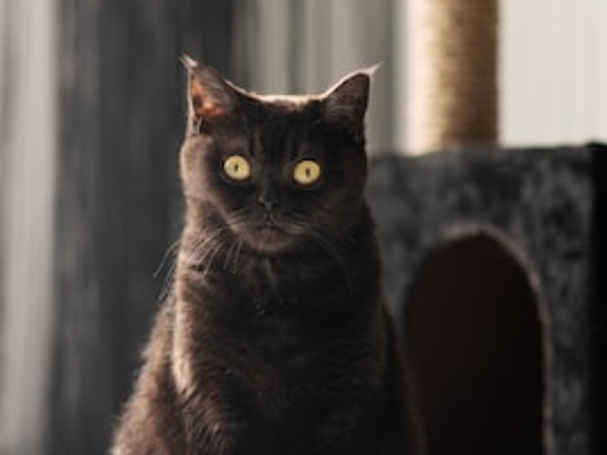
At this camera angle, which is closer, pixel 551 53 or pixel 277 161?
pixel 277 161

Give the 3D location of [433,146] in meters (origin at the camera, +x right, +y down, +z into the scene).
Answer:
(0.19, -0.12, 2.68)

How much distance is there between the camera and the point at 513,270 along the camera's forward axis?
8.68 ft

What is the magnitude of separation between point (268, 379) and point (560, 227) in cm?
77

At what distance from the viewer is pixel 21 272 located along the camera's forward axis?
308 centimetres

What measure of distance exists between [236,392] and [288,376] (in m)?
0.05

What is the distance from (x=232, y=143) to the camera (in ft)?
5.43

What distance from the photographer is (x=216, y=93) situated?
166 centimetres

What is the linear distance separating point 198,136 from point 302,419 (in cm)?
27

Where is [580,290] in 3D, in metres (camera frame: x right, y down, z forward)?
(0.34, 0.08, 2.31)

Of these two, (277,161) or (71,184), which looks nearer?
(277,161)

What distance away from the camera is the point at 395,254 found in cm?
256

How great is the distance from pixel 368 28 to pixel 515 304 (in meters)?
1.05

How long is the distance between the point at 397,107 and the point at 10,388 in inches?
38.9

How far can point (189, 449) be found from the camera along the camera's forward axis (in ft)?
5.48

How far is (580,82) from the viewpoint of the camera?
3.27 metres

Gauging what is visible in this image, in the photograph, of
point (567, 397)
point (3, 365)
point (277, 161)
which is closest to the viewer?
point (277, 161)

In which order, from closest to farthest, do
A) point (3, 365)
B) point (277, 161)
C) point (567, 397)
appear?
point (277, 161), point (567, 397), point (3, 365)

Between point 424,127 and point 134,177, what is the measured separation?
0.68 meters

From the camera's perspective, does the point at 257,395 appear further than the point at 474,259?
No

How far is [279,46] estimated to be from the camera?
3.40 m

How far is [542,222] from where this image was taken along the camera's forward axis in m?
2.35

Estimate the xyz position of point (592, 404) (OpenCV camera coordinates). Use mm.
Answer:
(356, 218, 2299)
